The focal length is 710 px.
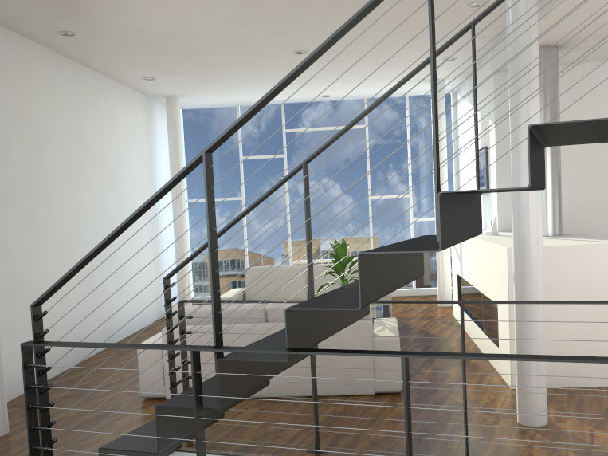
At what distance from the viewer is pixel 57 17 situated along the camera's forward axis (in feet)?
14.9

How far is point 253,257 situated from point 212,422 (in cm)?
559

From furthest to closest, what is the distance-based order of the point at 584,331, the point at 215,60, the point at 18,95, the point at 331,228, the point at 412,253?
the point at 331,228 → the point at 215,60 → the point at 18,95 → the point at 584,331 → the point at 412,253

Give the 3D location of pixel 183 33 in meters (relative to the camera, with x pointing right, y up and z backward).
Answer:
(-0.85, 1.37, -5.09)

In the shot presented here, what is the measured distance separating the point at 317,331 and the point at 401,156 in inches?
250

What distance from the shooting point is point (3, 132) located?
4608mm

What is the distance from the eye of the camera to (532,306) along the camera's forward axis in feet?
11.3

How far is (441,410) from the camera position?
379cm

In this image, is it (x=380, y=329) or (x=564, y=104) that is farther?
(x=564, y=104)

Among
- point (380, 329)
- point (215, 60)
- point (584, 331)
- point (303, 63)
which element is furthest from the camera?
point (215, 60)

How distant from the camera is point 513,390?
4.13 meters

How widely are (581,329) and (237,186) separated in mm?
5376

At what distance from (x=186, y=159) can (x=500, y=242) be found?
509cm

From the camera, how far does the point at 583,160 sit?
5799mm

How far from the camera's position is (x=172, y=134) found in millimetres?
7731

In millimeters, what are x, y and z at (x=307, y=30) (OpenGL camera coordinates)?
(30, 1420, -5160)

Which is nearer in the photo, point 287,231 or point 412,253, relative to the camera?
point 412,253

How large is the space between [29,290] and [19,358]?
47 centimetres

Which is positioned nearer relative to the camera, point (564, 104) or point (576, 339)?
point (576, 339)

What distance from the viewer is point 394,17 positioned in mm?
4895

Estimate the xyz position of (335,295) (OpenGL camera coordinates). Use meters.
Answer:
(0.11, -0.23, -2.43)

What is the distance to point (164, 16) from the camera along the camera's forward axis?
4620 mm

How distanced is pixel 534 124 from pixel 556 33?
3.17 meters
